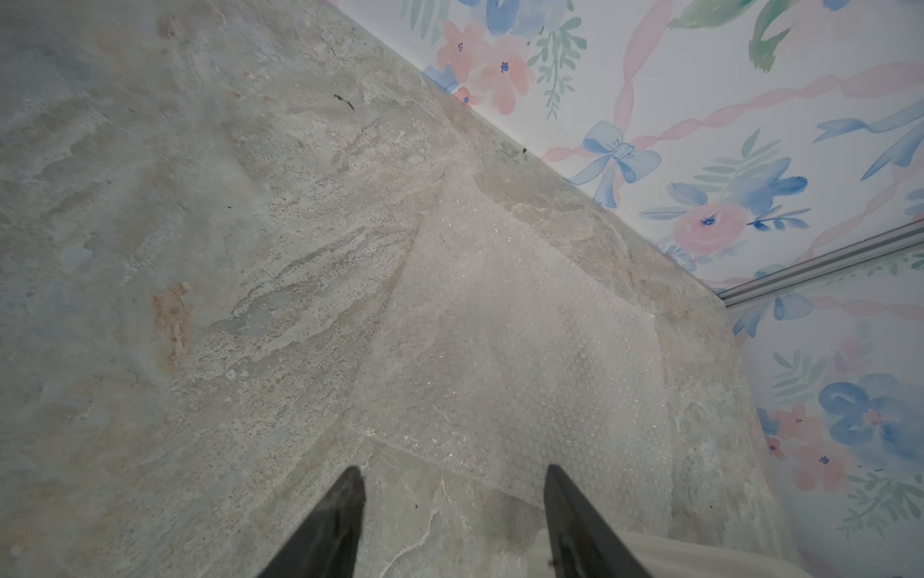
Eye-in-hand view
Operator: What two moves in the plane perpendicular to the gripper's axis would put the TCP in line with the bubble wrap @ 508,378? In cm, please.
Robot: Right 5.6 cm / down 13.8 cm
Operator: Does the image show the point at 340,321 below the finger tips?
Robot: No
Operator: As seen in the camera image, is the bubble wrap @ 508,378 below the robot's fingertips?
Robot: No
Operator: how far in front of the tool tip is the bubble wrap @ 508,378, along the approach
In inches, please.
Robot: 7.9 in
